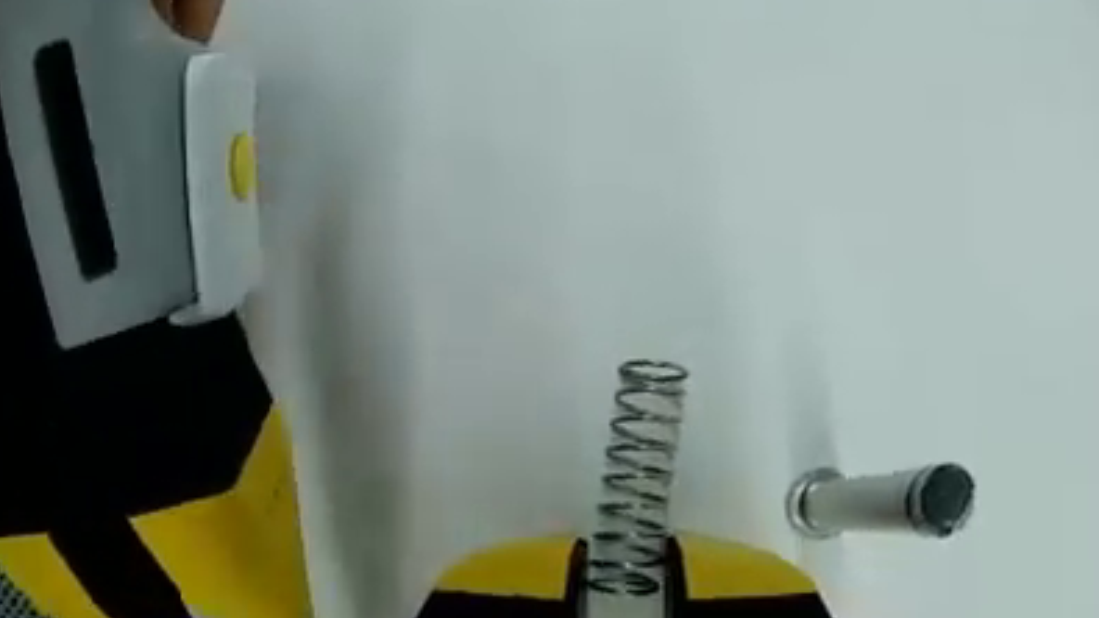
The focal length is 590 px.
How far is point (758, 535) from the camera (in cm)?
12.4
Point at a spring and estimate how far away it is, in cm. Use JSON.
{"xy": [627, 544], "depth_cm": 12.1}
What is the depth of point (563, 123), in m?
0.164
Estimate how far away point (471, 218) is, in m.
0.153
